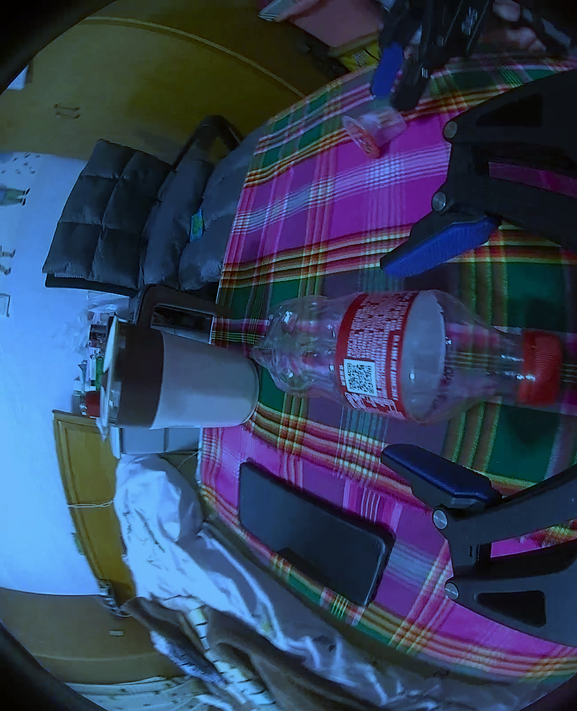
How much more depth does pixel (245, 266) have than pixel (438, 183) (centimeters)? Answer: 14.7
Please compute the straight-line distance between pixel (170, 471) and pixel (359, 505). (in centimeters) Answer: 70.6
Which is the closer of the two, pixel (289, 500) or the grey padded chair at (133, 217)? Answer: pixel (289, 500)
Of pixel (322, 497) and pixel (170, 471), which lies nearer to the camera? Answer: pixel (322, 497)
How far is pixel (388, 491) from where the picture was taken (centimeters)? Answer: 14.8
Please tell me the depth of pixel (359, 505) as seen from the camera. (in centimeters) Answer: 16.0
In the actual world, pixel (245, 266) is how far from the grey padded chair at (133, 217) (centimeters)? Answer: 55.0
